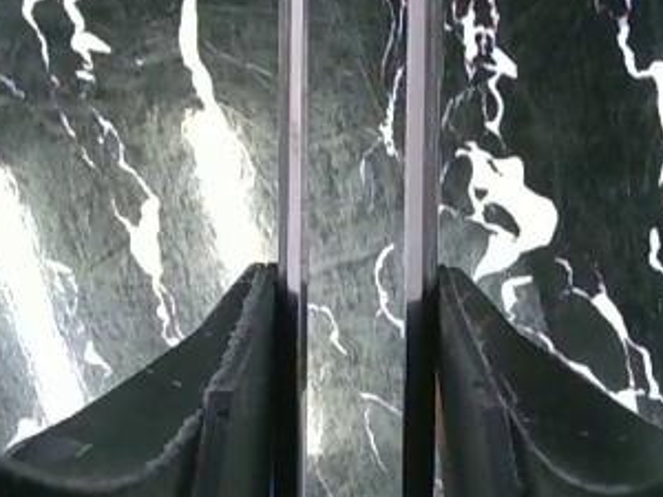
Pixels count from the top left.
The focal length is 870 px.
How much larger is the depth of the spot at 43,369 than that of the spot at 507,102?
around 2.9 inches
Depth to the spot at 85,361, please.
around 13.0 inches
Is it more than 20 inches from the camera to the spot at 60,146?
no
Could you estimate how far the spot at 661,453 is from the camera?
around 2.8 inches
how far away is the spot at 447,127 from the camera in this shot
around 10.5 inches
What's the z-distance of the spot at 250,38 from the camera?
around 10.7 inches
